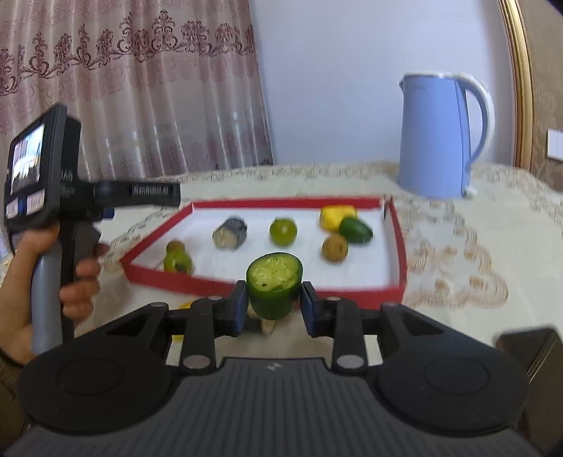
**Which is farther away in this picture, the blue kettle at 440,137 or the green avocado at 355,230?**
The blue kettle.

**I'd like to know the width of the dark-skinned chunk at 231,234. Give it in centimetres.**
4.8 cm.

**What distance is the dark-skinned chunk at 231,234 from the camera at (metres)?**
0.316 m.

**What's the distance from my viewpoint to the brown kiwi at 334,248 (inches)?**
10.7 in.

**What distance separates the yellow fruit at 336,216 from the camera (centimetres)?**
32.4 cm.

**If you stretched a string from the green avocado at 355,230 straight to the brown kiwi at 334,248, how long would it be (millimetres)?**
39 mm.

